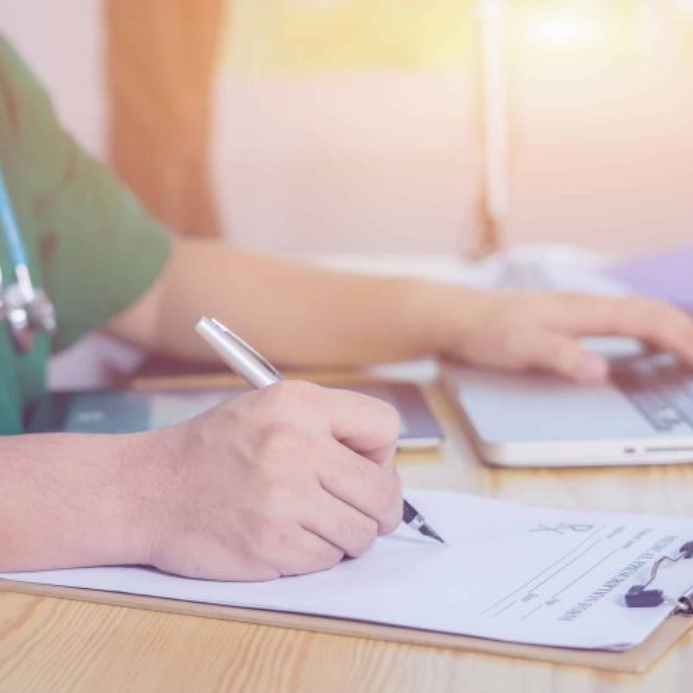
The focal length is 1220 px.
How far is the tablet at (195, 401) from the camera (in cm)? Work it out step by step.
Opposite edges: (28, 414), (435, 417)
Physical span: about 34.6 cm
Span in pixels = sqrt((435 - 28)^2 + (417 - 414)^2) = 407 px
Depth = focal length * physical span / span in pixels = 1220 * 34.6 / 407 = 103.7 cm
